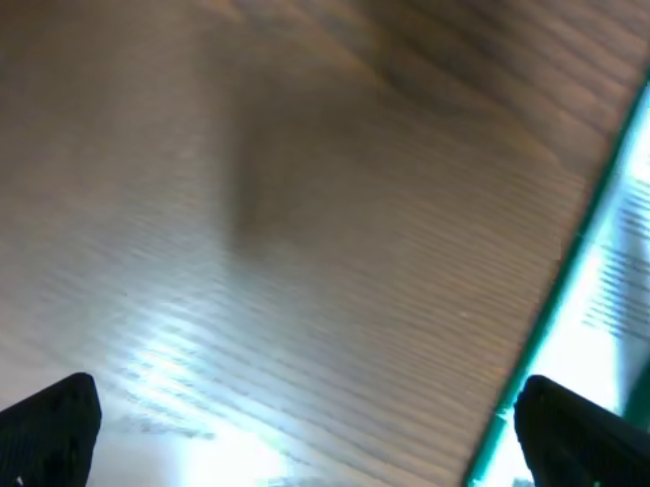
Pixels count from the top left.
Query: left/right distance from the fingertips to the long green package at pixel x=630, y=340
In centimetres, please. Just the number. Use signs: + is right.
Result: 15.3
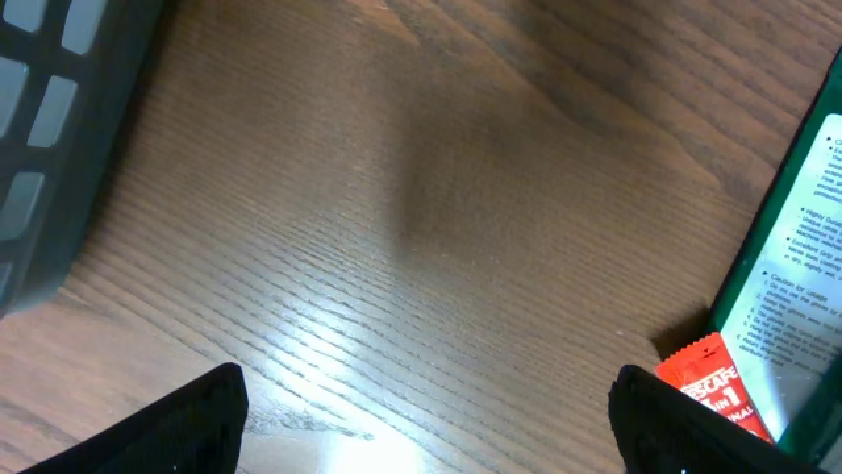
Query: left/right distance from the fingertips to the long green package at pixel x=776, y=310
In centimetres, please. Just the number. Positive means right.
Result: 16.3
